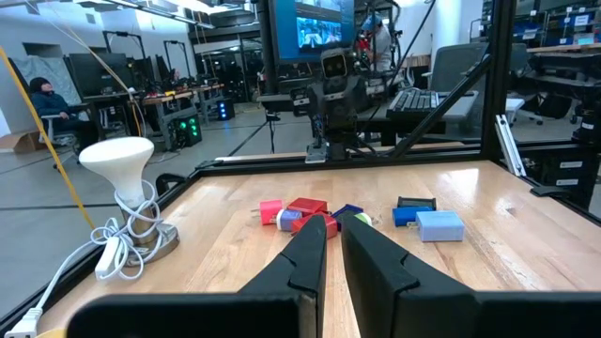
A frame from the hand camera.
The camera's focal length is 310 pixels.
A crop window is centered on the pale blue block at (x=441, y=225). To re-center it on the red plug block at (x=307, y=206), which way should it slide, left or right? left
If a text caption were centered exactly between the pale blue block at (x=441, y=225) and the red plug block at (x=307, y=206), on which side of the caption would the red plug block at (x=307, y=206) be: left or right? left
